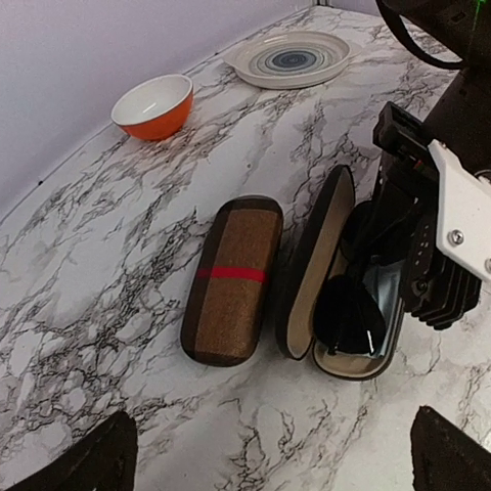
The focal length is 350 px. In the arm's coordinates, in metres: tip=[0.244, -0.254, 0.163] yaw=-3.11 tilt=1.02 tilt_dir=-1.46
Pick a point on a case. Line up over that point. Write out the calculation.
Case: pixel (318, 260)
Going straight down, the gripper lands at: (302, 446)
Gap right in the picture ≈ 0.021 m
Gap up in the picture ≈ 0.119 m
Picture right, in the arm's axes = (cos(yaw), sin(yaw)) = (cos(-3.11), sin(-3.11)) = (-1.000, -0.032)
Picture up, in the arm's axes = (-sin(yaw), cos(yaw)) = (0.032, -1.000)
Move = gap right × picture right + gap up × picture up = 0.021 × (-1.000, -0.032) + 0.119 × (0.032, -1.000) = (-0.017, -0.120) m
Goal = tip + move = (0.244, -0.254) + (-0.017, -0.120) = (0.227, -0.374) m
Distance to move = √((-0.017)² + (-0.120)²) = 0.121 m
Already lined up (within 0.02 m)? 0.121 ≥ 0.02, so no
